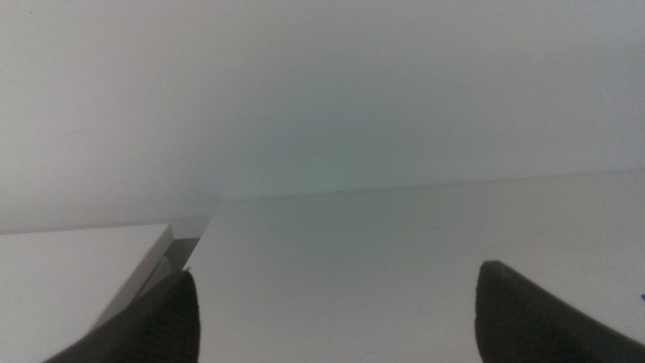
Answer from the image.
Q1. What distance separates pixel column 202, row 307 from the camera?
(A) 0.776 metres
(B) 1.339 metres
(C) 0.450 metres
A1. C

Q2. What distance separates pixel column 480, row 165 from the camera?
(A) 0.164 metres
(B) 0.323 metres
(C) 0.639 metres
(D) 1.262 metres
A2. C

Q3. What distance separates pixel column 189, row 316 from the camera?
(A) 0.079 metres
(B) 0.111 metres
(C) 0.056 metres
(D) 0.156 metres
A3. B

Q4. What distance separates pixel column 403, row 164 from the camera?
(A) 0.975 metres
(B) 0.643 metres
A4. B

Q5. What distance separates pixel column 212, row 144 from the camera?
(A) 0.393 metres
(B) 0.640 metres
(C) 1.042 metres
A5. B

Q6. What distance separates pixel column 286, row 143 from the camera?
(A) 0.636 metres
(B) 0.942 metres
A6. A

